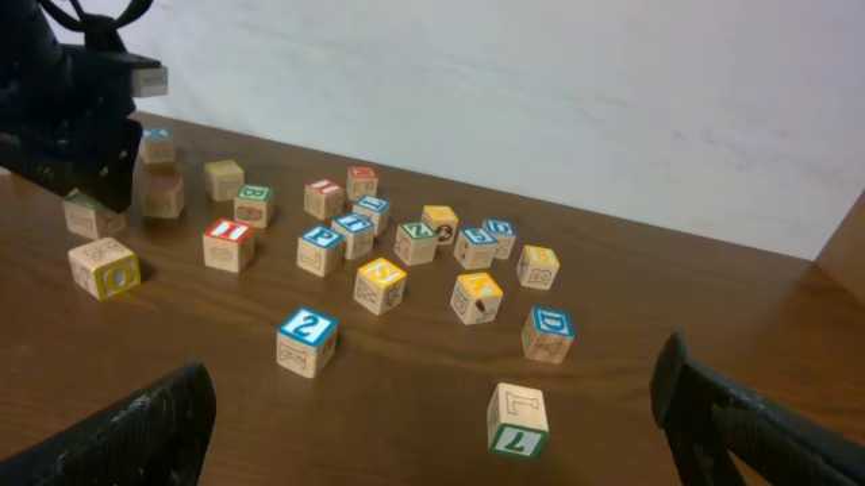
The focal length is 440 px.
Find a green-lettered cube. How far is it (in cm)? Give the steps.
Position in the image: (518, 427)
Endpoints: (512, 454), (523, 387)
Span in the image = √((523 - 512)² + (454 - 387)²) = 68 px
True span ≈ 4.1 cm
Depth = focal length × true span / span in the image = 440 × 4.1 / 68 = 26.5 cm
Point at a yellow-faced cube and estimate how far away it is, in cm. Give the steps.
Position in the image: (380, 284)
Endpoints: (365, 307), (393, 264)
Span in the image = √((393 - 365)² + (307 - 264)²) = 51 px
True span ≈ 4.2 cm
Depth = focal length × true span / span in the image = 440 × 4.2 / 51 = 36.2 cm
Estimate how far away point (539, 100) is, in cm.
55.8
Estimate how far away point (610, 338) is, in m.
0.392
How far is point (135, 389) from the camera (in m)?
0.260
